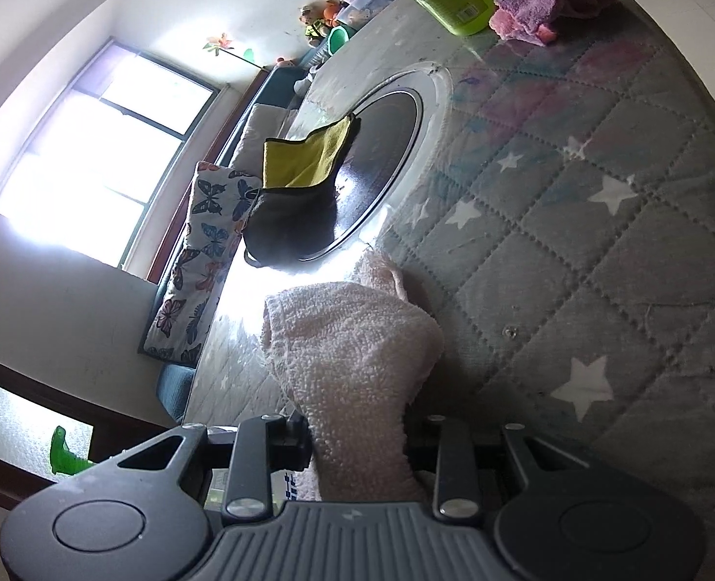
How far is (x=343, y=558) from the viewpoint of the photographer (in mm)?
43

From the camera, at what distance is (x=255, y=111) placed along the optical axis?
2.100m

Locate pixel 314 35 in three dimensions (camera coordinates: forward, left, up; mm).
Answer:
(2143, 301, 1863)

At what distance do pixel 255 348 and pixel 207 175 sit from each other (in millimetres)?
1844

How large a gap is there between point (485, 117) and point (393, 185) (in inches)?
3.98

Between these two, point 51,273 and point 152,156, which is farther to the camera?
point 152,156

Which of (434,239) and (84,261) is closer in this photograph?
(434,239)

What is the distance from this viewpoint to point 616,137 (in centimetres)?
13.9

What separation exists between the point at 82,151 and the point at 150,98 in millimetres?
786

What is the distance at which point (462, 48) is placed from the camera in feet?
0.987

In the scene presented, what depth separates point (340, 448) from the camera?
9.8 cm

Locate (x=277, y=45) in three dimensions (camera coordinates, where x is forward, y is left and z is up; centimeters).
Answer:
(236.7, 62.5, 198.0)

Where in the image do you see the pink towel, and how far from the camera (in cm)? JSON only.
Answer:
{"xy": [352, 348], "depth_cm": 12.4}

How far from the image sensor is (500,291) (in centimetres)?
17.0

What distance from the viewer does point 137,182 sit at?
245.0cm

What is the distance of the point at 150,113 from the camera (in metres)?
2.528

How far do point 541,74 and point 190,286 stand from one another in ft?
5.932

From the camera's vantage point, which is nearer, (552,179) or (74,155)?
(552,179)
